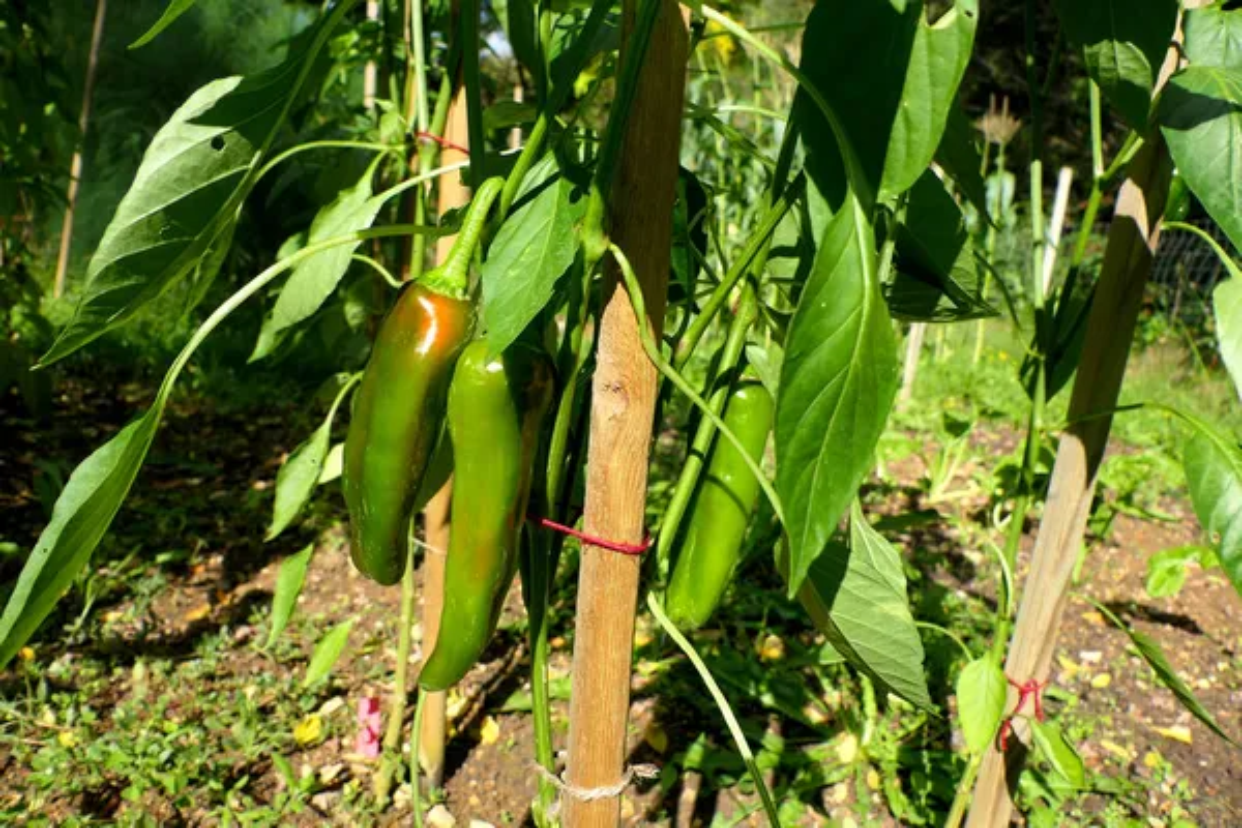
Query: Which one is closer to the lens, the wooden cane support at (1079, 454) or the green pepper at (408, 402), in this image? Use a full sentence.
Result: The wooden cane support at (1079, 454) and the green pepper at (408, 402) differ in depth, and the closer of them is the green pepper.
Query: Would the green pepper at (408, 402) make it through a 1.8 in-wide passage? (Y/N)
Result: Y
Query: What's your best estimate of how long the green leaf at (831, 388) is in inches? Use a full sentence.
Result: Lengthwise, the green leaf at (831, 388) comes in at around 4.4 in.
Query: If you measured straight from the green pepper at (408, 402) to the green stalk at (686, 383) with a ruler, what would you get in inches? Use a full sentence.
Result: The distance separating the green pepper at (408, 402) and the green stalk at (686, 383) is roughly 4.0 in.
